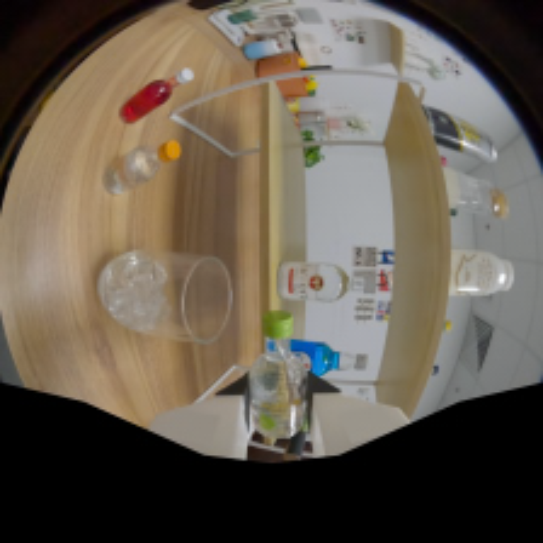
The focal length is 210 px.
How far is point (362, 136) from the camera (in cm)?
136.6
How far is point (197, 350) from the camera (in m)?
0.330
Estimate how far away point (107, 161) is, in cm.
15.0
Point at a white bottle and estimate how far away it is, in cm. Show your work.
Pixel: (311, 282)
Edges: (311, 298), (313, 262)
Size in the image = √((313 − 311)² + (298 − 262)²) = 36 px
Real size ≈ 3.5 cm
Distance from the camera = focal length × real size ÷ size in the image = 210 × 3.5 ÷ 36 = 20.4 cm
